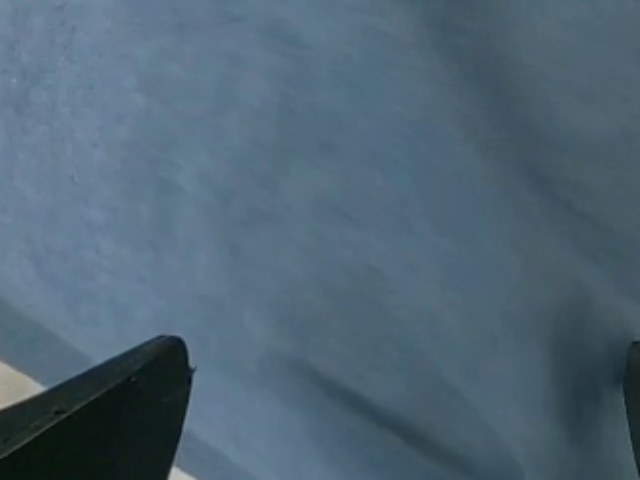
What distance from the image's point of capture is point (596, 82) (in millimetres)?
154

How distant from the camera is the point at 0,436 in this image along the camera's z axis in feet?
0.327

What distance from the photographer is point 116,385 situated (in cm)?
12.2

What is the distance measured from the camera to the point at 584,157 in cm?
15.8

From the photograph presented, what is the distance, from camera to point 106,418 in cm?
11.9

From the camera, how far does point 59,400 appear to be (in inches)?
4.46

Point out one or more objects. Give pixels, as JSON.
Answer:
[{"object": "pillowcase", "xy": [436, 127]}]

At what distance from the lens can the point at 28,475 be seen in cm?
9.8
